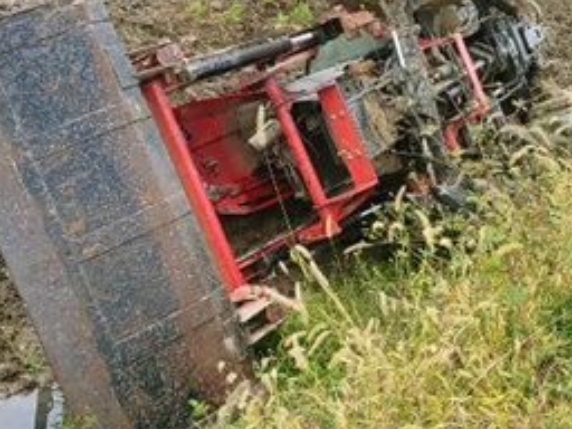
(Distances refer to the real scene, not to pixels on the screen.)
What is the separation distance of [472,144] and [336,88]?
1.19 metres

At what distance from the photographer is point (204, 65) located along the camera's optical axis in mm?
3989

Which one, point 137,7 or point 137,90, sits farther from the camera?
point 137,7

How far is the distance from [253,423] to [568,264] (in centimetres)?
138

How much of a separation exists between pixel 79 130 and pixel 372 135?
1.43 m

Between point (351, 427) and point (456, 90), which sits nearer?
point (351, 427)

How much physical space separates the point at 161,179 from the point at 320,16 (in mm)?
5034

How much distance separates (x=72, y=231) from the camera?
3297mm

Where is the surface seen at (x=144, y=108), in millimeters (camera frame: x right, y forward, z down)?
(-492, 3460, -371)

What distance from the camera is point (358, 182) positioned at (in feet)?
13.7

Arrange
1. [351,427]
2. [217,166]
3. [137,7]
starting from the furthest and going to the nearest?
[137,7] > [217,166] > [351,427]

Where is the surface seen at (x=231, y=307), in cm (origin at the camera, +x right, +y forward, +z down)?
(-19, 349, 32)

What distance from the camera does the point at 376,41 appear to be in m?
4.68

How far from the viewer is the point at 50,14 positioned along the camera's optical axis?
11.0 feet

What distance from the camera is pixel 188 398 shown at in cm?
345

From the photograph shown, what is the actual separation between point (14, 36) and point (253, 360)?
54.6 inches

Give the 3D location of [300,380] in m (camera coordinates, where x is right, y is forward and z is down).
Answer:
(0.06, 3.64, 0.59)

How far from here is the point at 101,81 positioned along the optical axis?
3.40 m

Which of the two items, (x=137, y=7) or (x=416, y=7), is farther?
(x=137, y=7)

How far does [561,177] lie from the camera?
14.3 feet

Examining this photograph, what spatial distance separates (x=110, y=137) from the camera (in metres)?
3.39

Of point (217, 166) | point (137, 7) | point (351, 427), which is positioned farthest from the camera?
point (137, 7)

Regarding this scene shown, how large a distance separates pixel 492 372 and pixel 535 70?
316cm
